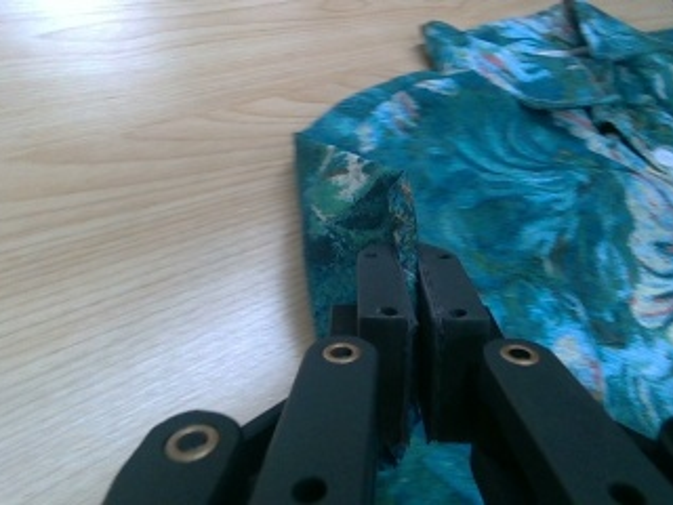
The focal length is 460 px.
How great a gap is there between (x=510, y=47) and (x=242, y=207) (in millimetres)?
183

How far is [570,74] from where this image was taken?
0.227m

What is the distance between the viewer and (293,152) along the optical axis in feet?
0.571

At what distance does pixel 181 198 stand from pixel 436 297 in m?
0.100

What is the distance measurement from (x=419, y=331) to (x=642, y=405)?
11.8 cm

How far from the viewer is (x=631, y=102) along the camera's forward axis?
0.253 meters

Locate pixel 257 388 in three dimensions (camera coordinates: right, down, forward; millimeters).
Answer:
(-22, 37, 127)

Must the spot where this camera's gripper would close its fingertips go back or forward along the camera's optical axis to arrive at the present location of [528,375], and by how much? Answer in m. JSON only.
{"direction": "back", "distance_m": 0.046}

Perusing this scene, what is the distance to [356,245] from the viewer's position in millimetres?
130

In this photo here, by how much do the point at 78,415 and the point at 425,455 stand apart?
0.090 m

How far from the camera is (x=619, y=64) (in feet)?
0.832

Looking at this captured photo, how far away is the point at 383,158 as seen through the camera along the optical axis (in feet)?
0.548

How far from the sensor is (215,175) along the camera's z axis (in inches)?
6.29

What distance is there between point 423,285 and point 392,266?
1.0 centimetres

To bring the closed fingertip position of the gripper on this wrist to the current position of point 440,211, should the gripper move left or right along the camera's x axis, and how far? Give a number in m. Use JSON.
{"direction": "right", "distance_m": 0.021}

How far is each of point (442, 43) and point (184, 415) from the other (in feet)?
0.698

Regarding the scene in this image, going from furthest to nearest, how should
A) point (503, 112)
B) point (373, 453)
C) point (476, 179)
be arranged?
1. point (503, 112)
2. point (476, 179)
3. point (373, 453)

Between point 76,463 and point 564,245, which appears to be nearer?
point 76,463

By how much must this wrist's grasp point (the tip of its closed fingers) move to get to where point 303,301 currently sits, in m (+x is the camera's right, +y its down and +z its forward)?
(-0.027, 0.009, 0.028)

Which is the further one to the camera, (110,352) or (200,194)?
(200,194)

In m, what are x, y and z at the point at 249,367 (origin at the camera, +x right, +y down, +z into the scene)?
(-0.024, 0.032, 0.129)

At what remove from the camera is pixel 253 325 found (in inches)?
5.35

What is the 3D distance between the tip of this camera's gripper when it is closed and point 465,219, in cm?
6.2

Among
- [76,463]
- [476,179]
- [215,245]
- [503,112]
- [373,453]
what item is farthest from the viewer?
[503,112]

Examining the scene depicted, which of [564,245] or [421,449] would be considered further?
[564,245]

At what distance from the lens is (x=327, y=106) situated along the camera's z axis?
0.193 meters

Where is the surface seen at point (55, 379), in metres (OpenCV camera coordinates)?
(-0.069, 0.032, 0.116)
